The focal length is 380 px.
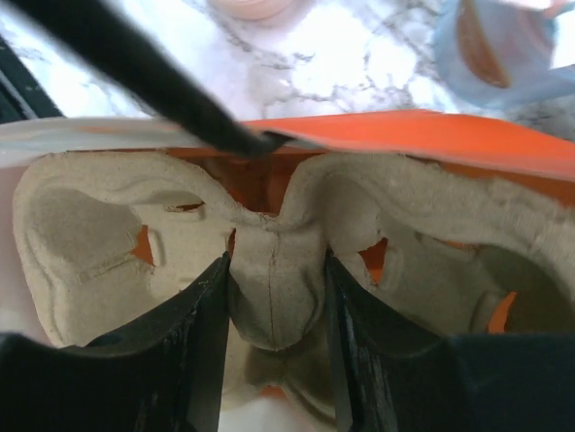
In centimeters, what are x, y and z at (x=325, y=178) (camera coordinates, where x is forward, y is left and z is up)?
(11.6, -1.2, 1.1)

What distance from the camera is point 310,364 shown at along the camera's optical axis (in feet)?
0.468

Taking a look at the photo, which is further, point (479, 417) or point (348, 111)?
point (348, 111)

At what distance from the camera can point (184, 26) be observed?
321 millimetres

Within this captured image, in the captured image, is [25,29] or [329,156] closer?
[329,156]

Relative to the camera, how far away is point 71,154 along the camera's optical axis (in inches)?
5.09

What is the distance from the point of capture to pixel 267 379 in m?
0.142

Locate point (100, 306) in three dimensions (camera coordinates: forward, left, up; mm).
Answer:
(162, 79, -38)

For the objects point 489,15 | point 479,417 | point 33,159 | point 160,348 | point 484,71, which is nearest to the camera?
point 479,417

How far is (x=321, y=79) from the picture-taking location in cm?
31.2

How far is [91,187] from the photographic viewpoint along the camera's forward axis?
13.2 cm

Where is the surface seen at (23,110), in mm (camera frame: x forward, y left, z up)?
(360, 250, 100)

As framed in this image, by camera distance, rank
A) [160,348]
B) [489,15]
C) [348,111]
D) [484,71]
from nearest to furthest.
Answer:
[160,348]
[489,15]
[484,71]
[348,111]

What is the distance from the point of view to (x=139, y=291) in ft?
0.588

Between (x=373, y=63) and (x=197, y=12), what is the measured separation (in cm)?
15.3

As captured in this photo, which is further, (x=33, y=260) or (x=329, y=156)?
(x=33, y=260)

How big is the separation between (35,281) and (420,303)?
0.153 meters

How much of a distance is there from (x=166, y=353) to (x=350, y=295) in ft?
0.164

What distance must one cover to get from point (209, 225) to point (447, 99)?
0.756 feet

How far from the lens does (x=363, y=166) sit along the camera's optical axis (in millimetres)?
114

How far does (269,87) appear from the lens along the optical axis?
0.320 meters

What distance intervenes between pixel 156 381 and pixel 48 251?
0.357 ft

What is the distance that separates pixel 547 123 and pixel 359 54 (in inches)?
6.15
